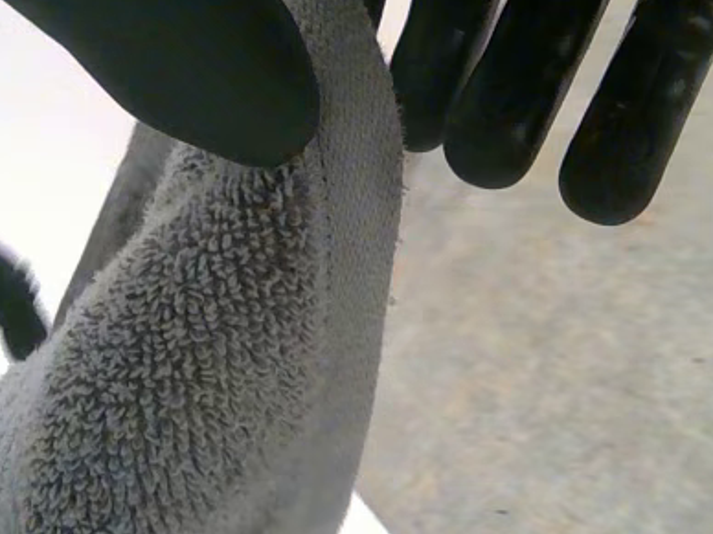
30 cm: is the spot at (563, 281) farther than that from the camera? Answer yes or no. Yes
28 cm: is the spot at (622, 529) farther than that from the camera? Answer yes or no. Yes
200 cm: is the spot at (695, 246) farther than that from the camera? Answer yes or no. No
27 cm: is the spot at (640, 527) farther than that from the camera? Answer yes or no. Yes
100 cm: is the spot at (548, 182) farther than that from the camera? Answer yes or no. No
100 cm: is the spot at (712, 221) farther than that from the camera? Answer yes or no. No
